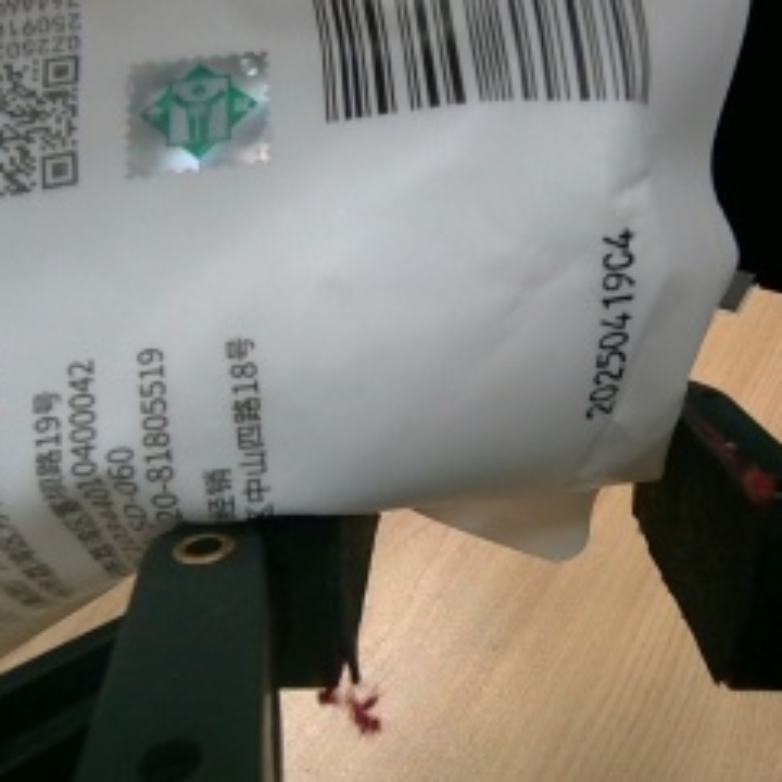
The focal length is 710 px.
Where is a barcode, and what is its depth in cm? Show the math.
Pixel: (418, 57)
Edge pixels: (324, 60), (646, 60)
Span in pixels = 646 - 324 = 322 px
Actual span: about 3.0 cm
Distance from the camera = focal length * actual span / span in pixels = 710 * 3.0 / 322 = 6.6 cm
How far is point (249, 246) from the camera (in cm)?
6.3
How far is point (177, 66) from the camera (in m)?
0.065
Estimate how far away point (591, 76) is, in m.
0.066
